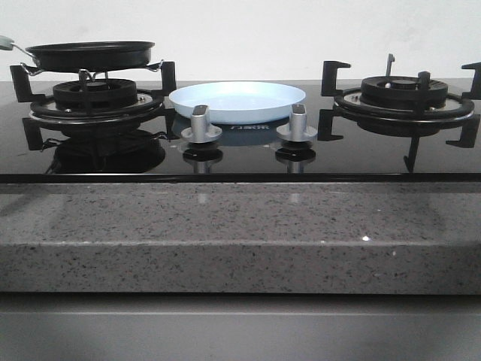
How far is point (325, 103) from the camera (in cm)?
79.7
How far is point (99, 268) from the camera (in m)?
0.24
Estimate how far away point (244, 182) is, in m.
0.31
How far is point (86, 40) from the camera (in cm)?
76.4
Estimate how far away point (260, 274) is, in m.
0.24
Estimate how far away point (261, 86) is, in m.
0.58
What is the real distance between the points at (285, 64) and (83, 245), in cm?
63.4
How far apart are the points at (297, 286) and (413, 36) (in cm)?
69.6
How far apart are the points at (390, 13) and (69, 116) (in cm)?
63.4
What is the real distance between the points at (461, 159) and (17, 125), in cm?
101.1
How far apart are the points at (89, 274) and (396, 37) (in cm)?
74.5
